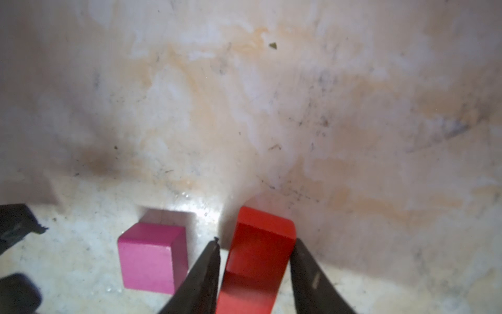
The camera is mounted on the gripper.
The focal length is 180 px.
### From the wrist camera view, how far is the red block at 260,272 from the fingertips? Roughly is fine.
0.01 metres

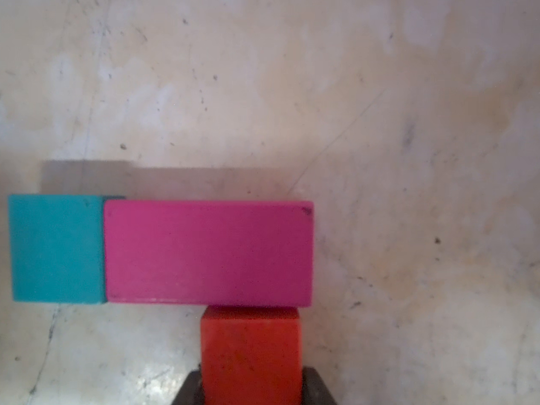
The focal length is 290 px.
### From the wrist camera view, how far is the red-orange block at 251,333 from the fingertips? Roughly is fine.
0.03 metres

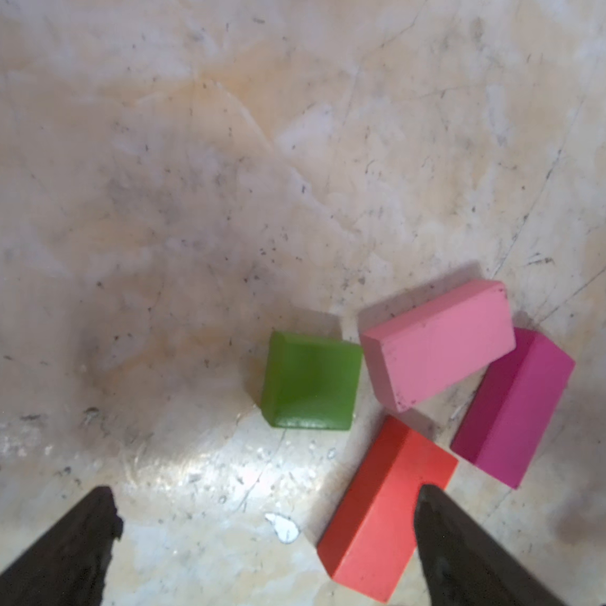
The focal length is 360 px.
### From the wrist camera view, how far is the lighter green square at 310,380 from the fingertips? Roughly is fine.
0.04 metres

